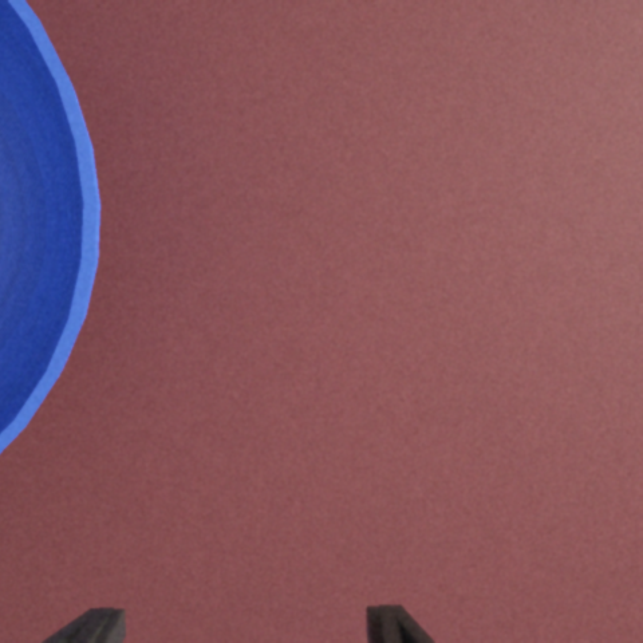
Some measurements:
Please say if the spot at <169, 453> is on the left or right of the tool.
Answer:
Left, no doubt.
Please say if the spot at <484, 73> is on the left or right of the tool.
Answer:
Right, no doubt.
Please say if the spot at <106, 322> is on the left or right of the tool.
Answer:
Left, no doubt.
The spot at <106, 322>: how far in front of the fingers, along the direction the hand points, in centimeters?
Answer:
About 9.9 centimeters along the axis.
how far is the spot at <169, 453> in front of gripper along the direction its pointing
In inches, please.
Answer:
3.9 inches more.
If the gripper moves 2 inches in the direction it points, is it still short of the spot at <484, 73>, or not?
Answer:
yes
